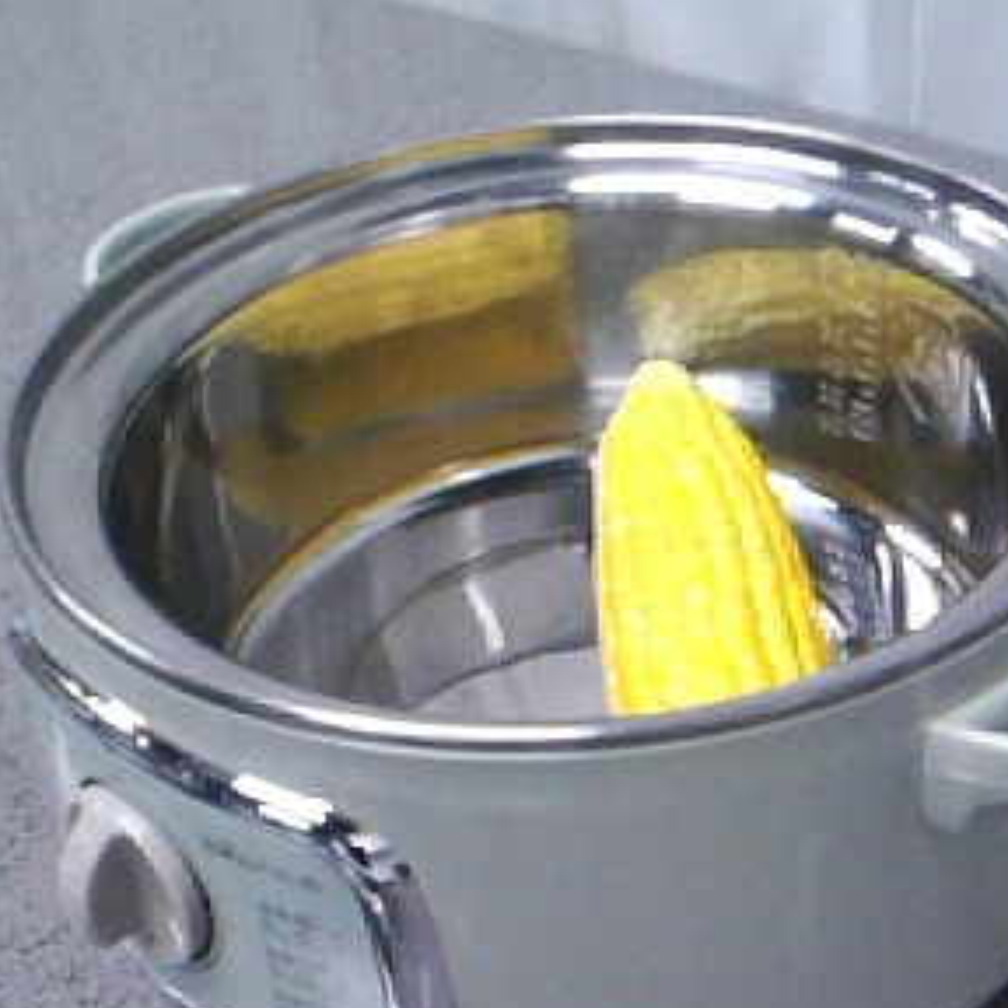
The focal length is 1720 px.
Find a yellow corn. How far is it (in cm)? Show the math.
Location: (684, 554)
Opposite edges: (592, 547), (789, 514)
Span in the image = sqrt((789 - 592)^2 + (547 - 514)^2) = 200 px
True span: about 4.7 cm
Depth = focal length * true span / span in the image = 1720 * 4.7 / 200 = 40.4 cm
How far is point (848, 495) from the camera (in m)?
0.457
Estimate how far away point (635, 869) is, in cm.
29.6
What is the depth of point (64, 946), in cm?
43.3
